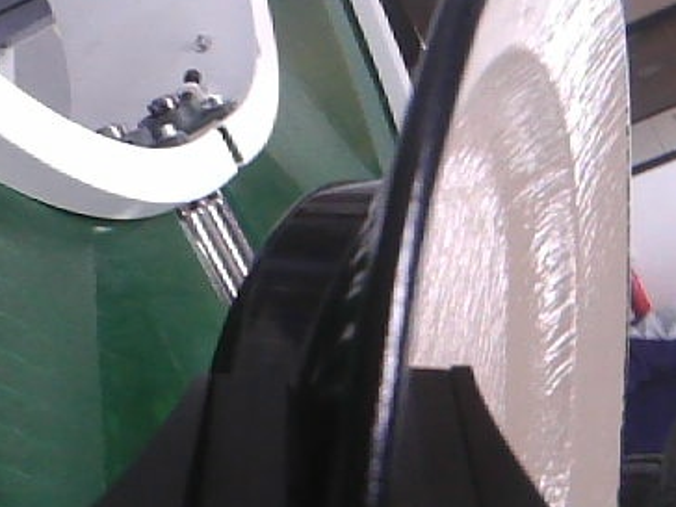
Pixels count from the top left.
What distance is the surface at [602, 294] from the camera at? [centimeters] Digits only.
25.6
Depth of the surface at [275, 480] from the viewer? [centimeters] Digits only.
9.6
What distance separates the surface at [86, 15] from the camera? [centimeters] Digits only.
91.5
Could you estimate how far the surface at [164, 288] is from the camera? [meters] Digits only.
0.622
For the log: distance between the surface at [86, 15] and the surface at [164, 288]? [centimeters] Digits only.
41.8
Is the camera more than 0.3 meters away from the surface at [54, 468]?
yes
